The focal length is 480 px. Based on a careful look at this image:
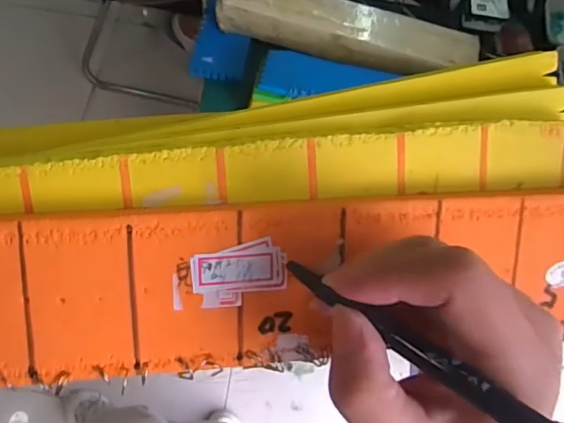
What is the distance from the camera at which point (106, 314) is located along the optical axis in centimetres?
18.6

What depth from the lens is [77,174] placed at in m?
0.183

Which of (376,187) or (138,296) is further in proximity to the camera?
(376,187)

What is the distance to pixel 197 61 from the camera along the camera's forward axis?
2.269 feet

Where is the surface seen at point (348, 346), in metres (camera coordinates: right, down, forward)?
(0.020, 0.043, 0.162)

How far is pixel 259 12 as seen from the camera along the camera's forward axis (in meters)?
0.664

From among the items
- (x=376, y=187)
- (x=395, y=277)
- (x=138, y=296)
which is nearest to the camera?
(x=395, y=277)

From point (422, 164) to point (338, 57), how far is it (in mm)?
524

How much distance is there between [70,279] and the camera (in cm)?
17.9

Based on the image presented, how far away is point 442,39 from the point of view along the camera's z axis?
0.694 meters

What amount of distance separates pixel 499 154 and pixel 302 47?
0.517m

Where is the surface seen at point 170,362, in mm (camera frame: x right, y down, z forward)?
(-47, 63, 199)

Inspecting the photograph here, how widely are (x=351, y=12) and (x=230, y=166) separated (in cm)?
56.9

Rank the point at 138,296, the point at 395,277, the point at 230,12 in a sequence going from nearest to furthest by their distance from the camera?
the point at 395,277 < the point at 138,296 < the point at 230,12

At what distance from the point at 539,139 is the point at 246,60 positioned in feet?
1.727

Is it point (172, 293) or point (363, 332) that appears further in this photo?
point (172, 293)

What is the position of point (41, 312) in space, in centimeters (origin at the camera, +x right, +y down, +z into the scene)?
(-9.5, 4.0, 17.9)

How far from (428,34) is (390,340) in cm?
63.3

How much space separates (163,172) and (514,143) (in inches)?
6.38

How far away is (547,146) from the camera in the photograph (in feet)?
0.803

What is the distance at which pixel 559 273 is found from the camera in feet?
0.802

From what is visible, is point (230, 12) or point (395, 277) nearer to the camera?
point (395, 277)

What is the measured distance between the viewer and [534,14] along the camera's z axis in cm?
83.5
